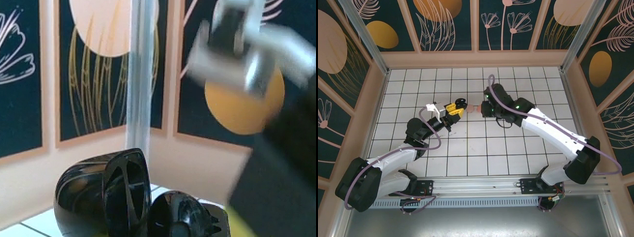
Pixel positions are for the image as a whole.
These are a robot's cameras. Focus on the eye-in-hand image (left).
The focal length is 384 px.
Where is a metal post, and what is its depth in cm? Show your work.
Position in the image: (143, 22)
Edge pixels: (131, 24), (155, 25)
Span in pixels = sqrt((155 - 131)^2 + (25 - 24)^2) = 24 px
True span ≈ 5.5 cm
Depth = focal length * true span / span in pixels = 384 * 5.5 / 24 = 88.0 cm
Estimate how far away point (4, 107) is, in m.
0.63
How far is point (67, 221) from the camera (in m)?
0.08
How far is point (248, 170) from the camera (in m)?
0.17
